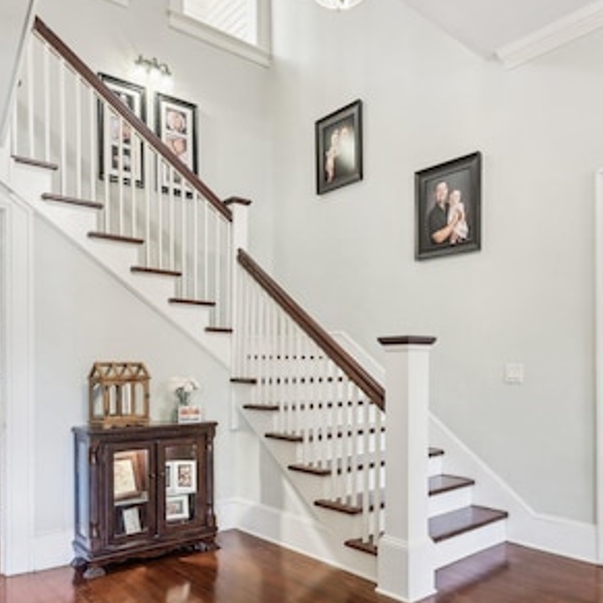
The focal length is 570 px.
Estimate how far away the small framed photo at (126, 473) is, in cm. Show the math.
Edge pixels: (124, 453), (125, 497)
Real span ≈ 27.0 cm
Apparent span = √((125 - 124)² + (497 - 453)²) = 44 px
Depth = focal length · real span / apparent span = 570 · 27.0 / 44 = 349.8 cm
